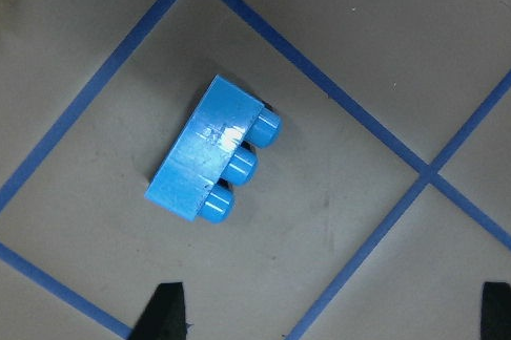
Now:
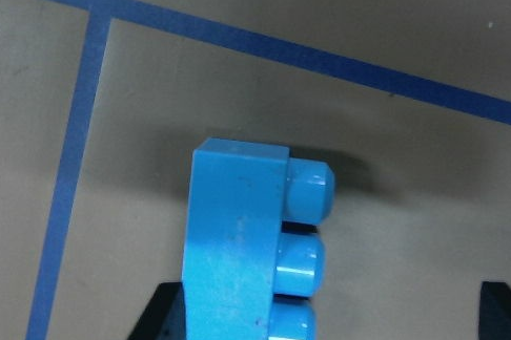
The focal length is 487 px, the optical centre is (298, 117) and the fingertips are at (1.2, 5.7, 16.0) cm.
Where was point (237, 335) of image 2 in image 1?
[191, 189]
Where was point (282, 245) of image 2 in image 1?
[237, 152]
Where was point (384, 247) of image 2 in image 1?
[288, 180]
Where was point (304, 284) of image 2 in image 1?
[239, 178]
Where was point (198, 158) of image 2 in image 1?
[217, 81]
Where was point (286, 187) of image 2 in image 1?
[256, 120]
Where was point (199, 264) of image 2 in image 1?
[189, 141]
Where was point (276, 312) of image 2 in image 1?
[216, 188]
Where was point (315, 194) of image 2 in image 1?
[268, 132]
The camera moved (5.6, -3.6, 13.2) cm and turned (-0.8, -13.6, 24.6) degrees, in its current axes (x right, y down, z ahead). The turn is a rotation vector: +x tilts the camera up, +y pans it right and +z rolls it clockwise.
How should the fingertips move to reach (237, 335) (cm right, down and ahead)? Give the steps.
Match in image 1: (191, 189)
Lens distortion: small
Corrected for the turn = (191, 189) rotated by (0.8, 13.6, -24.6) degrees = (342, 194)
Shift in y = 194 - 335 = -141 px
Pixels from centre = 194 - 117 = 77 px
Depth = (focal length * move down - pixels from centre * move ahead) / shift = (487 * (-3.6) - 77 * 13.2) / (-141) = (-1753.2 - 1016.4) / (-141) = -2769.6 / (-141) = 19.6 cm
Right of the camera = (x - centre x) * depth / focal length = (237 - 298) * 19.6 / 487 = -2.5 cm
Down from the camera = (y - centre y) * depth / focal length = (335 - 117) * 19.6 / 487 = 8.8 cm
From the fingertips = (right, down, depth) - fingertips = (-2.5, 8.8, 19.6) - (1.2, 5.7, 16.0) = (-3.7, 3.1, 3.6) cm
Between the fingers? no
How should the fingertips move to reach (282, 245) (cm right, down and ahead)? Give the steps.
Match in image 1: (237, 152)
Lens distortion: small
Corrected for the turn = (237, 152) rotated by (0.8, 13.6, -24.6) degrees = (368, 143)
Shift in y = 143 - 245 = -102 px
Pixels from centre = 143 - 117 = 26 px
Depth = (focal length * move down - pixels from centre * move ahead) / shift = (487 * (-3.6) - 26 * 13.2) / (-102) = (-1753.2 - 343.2) / (-102) = -2096.4 / (-102) = 20.6 cm
Right of the camera = (x - centre x) * depth / focal length = (282 - 298) * 20.6 / 487 = -0.7 cm
Down from the camera = (y - centre y) * depth / focal length = (245 - 117) * 20.6 / 487 = 5.4 cm
From the fingertips = (right, down, depth) - fingertips = (-0.7, 5.4, 20.6) - (1.2, 5.7, 16.0) = (-1.9, -0.3, 4.6) cm
Between the fingers? no
